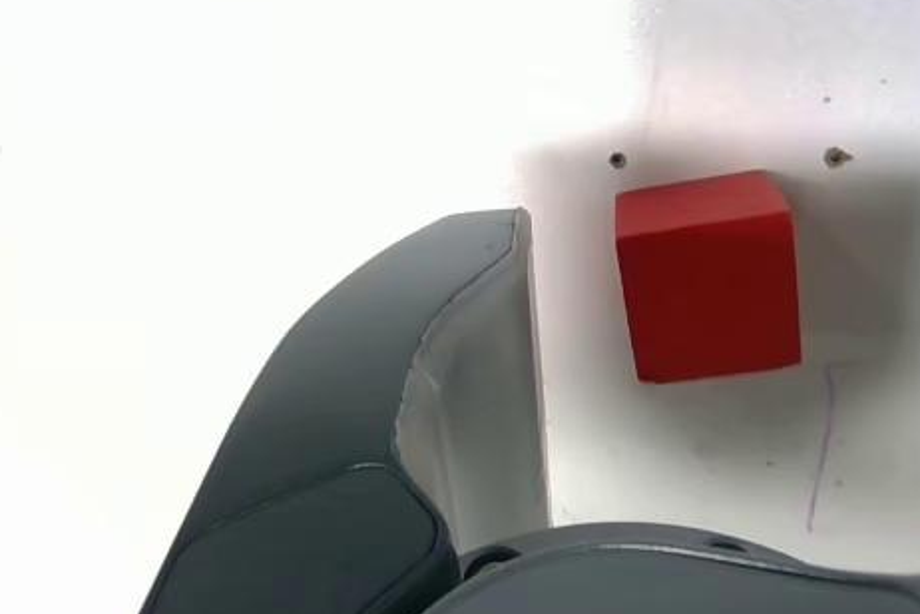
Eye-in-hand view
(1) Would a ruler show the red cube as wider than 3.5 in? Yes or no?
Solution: No
